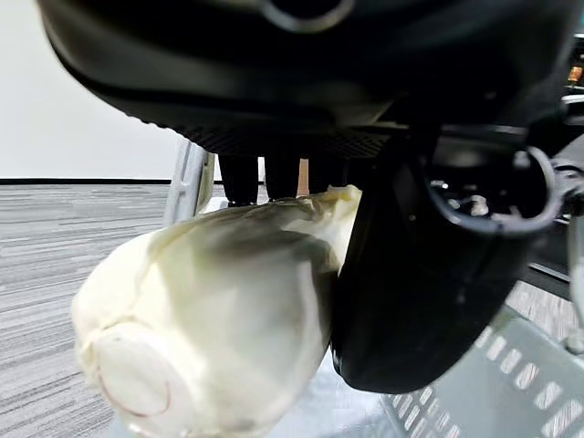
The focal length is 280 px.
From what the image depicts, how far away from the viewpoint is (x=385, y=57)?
0.04m

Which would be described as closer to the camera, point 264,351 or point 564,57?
point 564,57

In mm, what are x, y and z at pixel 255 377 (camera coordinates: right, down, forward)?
(-13, 36, 68)

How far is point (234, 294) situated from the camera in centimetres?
7.0

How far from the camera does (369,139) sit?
0.07 m

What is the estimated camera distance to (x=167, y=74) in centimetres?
4.9

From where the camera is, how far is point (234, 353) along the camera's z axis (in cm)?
6.7

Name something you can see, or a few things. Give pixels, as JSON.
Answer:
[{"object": "vegetable", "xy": [210, 319]}]

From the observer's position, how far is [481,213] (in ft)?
0.16

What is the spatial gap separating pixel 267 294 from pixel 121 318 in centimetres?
3.6

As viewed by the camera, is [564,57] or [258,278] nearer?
[564,57]

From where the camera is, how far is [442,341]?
0.06m

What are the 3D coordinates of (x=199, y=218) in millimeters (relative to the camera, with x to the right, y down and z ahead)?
(-32, -4, 82)

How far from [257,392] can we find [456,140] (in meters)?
0.07

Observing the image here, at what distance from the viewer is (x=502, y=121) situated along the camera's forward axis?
0.167ft

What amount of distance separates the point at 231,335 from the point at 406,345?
0.04m

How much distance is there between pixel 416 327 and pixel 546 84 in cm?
5.2
